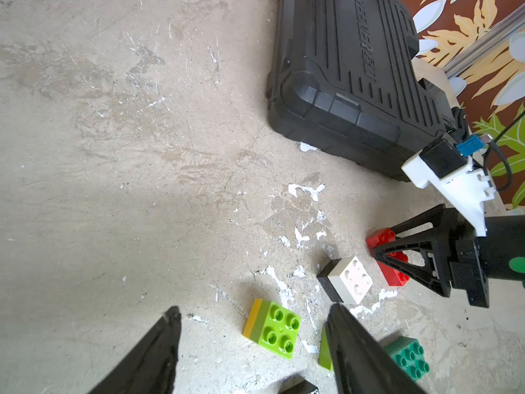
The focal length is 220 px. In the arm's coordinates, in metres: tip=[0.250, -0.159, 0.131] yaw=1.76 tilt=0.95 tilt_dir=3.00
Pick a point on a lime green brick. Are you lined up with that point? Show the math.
Lime green brick: at (278, 323)
Where the gripper would land if it went straight down: (205, 307)
Gap right in the picture ≈ 0.053 m
Gap up in the picture ≈ -0.011 m
Picture right, in the arm's axes = (cos(yaw), sin(yaw)) = (cos(1.76), sin(1.76)) = (-0.188, 0.982)
Picture up, in the arm's axes = (-sin(yaw), cos(yaw)) = (-0.982, -0.188)
Move = gap right · picture right + gap up · picture up = 0.053 · (-0.188, 0.982) + (-0.011) · (-0.982, -0.188) = (0.001, 0.054) m
Target = tip + move = (0.250, -0.159) + (0.001, 0.054) = (0.251, -0.105) m
Length of the move = √(0.001² + 0.054²) = 0.054 m
Lined up (within 0.02 m)? 0.054 ≥ 0.02, so no
